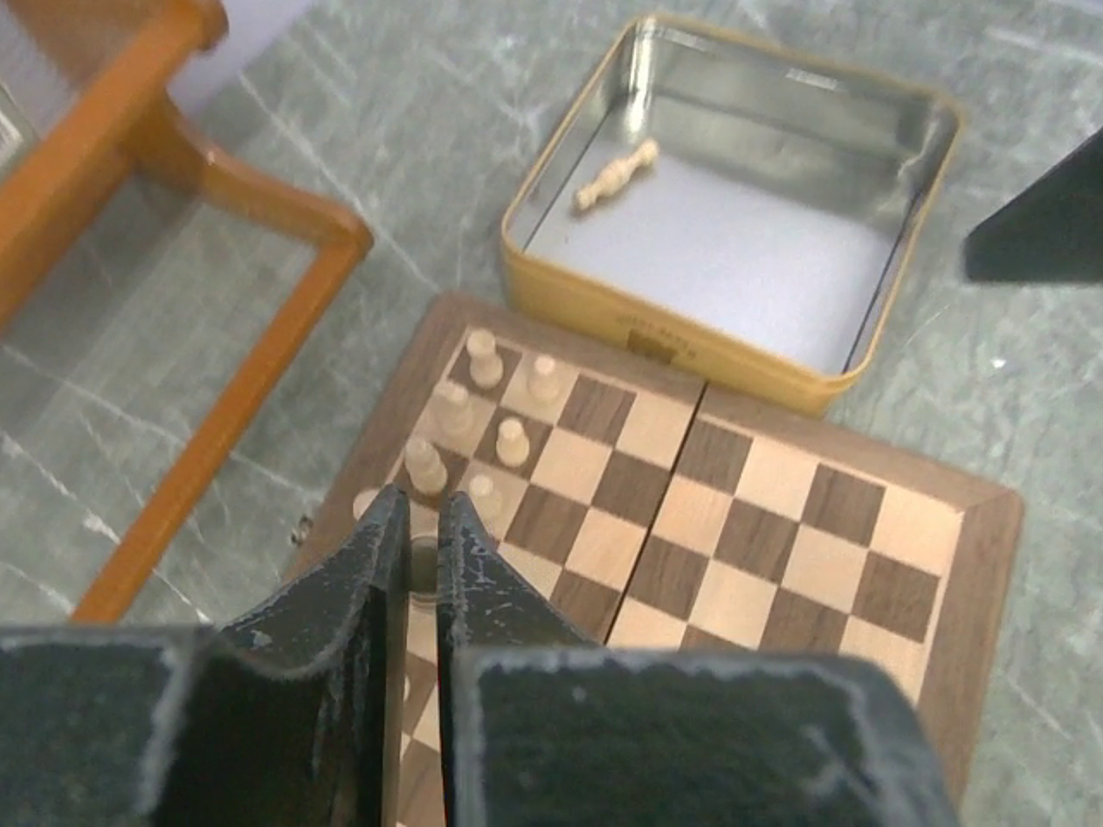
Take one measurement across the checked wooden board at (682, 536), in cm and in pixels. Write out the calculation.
Real span ≈ 28.9 cm
Endpoints: (364, 430), (995, 642)
Apparent span = √((995 − 364)² + (642 − 430)²) = 666 px
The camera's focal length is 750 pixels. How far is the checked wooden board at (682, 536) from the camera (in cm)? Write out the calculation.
Depth = focal length × real span / apparent span = 750 × 28.9 / 666 = 32.5 cm
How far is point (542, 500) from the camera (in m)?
0.346
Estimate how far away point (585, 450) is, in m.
0.353
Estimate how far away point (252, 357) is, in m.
0.395
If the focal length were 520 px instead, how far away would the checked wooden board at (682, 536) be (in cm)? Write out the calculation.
Depth = focal length × real span / apparent span = 520 × 28.9 / 666 = 22.6 cm
